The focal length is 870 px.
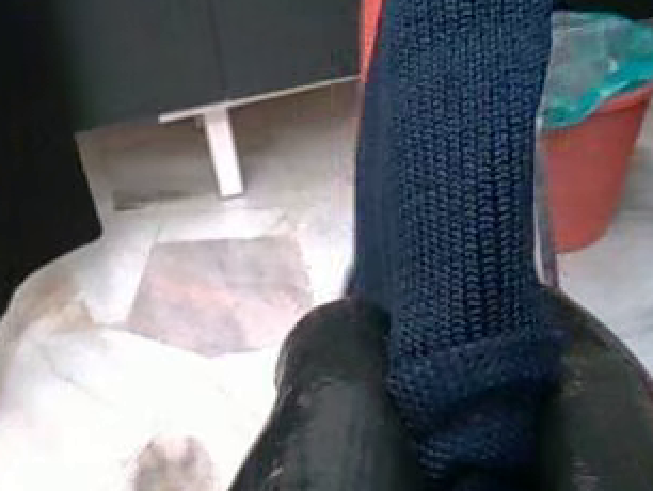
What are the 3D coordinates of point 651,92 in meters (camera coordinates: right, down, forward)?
(0.396, -0.185, 1.083)

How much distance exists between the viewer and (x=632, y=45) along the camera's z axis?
1.154m

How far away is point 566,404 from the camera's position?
6.8 cm

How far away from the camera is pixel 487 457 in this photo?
0.222ft

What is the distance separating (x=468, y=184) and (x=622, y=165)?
115.6cm

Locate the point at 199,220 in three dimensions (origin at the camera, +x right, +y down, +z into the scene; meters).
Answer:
(-0.204, -0.039, 1.385)

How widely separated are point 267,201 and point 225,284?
0.667 ft

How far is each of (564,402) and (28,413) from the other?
3.679ft

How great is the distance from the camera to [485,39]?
0.078 m

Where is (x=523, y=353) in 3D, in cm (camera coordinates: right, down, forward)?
(1.6, 0.9, 6.9)

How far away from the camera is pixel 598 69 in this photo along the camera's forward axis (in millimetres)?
1142

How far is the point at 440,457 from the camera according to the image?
0.222ft

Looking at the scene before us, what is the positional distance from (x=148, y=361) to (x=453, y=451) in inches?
43.94

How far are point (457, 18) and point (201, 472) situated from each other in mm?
974

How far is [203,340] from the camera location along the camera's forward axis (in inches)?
46.03

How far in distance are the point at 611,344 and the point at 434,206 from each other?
0.021 m

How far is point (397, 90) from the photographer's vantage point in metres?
0.078

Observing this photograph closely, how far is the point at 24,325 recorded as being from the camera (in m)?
1.227
